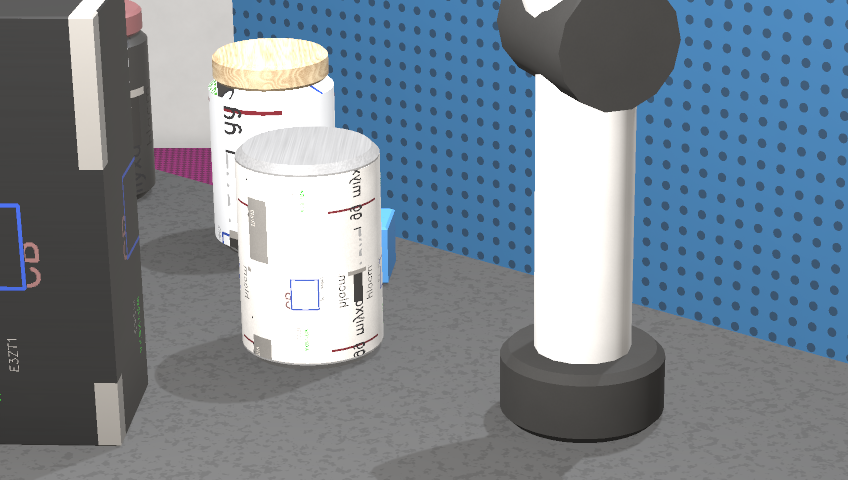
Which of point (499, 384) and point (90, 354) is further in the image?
point (499, 384)

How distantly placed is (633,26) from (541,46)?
4.2cm

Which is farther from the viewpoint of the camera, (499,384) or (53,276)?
(499,384)

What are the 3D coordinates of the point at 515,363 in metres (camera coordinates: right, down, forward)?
(0.043, 0.059, 1.005)

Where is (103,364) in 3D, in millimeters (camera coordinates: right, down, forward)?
(-149, 58, 988)

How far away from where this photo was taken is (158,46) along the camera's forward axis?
14.548 feet

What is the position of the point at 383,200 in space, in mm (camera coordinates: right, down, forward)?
(-30, -30, 1590)

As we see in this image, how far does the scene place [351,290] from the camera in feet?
3.523

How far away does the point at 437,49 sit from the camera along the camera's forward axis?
1.514 meters

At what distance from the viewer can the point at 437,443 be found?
3.285ft

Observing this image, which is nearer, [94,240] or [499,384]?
[94,240]

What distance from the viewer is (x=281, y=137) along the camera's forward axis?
1.091 metres

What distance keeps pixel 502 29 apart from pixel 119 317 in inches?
8.83

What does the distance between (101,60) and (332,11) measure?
633 mm

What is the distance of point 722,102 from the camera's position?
1.366 metres

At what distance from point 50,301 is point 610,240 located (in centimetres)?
26.0

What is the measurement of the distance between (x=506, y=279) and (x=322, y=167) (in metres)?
0.191

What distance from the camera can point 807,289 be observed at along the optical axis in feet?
4.470

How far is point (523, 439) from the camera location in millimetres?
1004

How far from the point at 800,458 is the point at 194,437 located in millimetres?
285

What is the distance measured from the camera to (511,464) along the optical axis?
979mm
